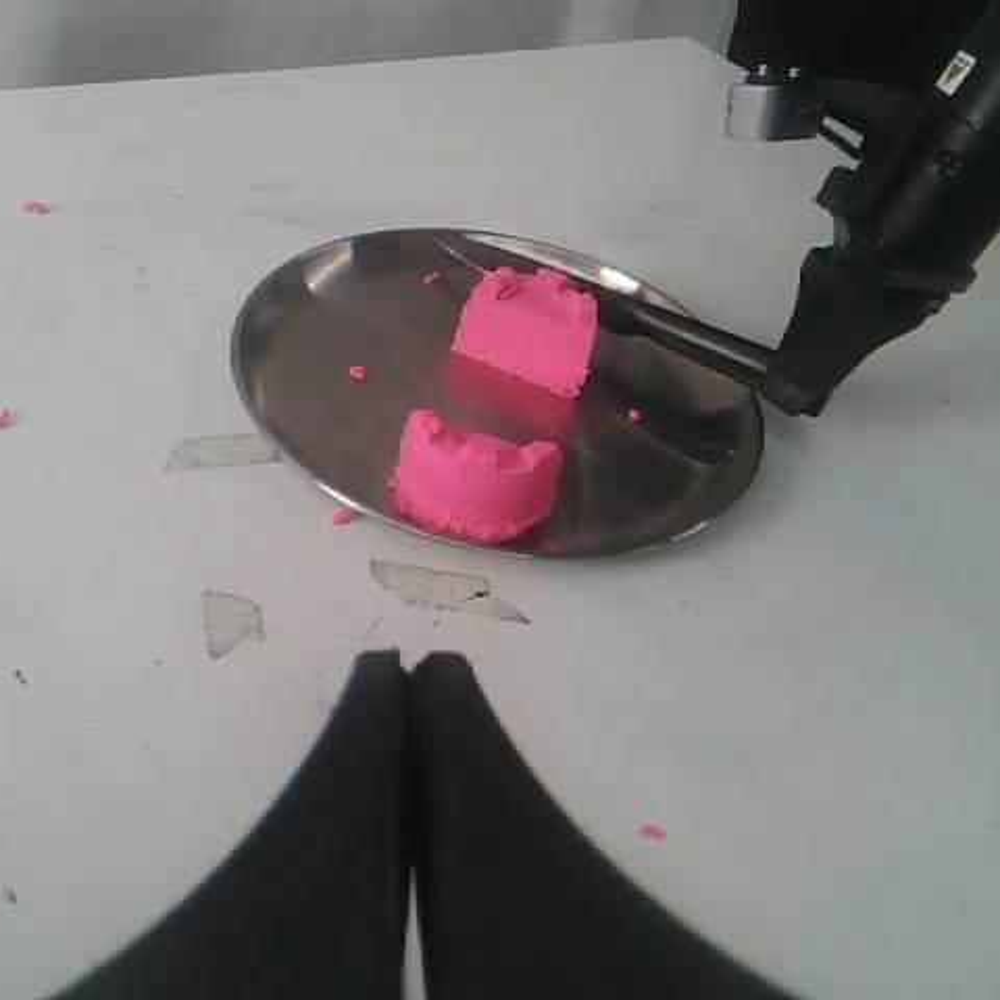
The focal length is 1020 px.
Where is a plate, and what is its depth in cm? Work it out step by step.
Pixel: (661, 438)
Endpoints: (231, 340), (760, 446)
Span in pixels = √((760 - 231)² + (446 - 340)²) = 540 px
Real span ≈ 25.5 cm
Depth = focal length · real span / span in pixels = 1020 · 25.5 / 540 = 48.2 cm
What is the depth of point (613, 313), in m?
0.534
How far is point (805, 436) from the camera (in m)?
0.520
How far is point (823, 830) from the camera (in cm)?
34.7
